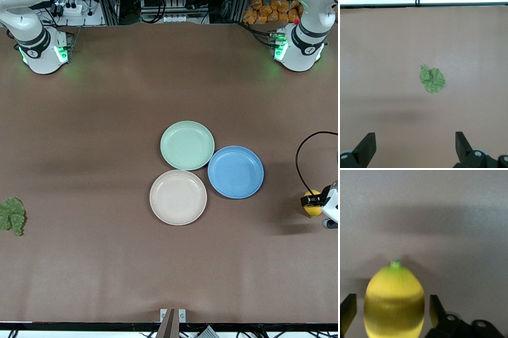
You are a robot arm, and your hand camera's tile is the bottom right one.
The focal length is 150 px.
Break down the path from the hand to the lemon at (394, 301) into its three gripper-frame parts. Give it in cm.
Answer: 0 cm to the right / 2 cm up / 4 cm back
